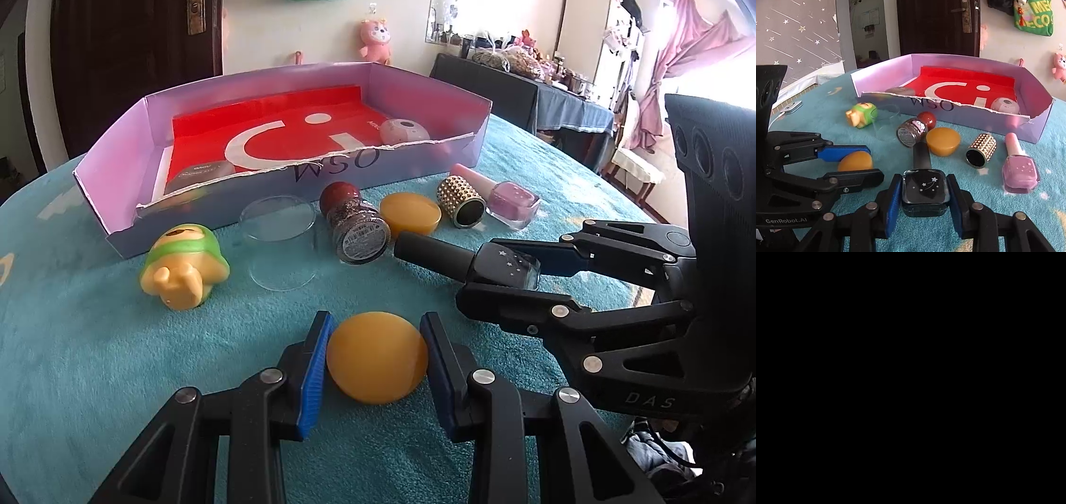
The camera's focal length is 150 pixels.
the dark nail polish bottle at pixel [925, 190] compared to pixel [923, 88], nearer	The dark nail polish bottle at pixel [925, 190]
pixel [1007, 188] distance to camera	11 cm
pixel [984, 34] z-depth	91 cm
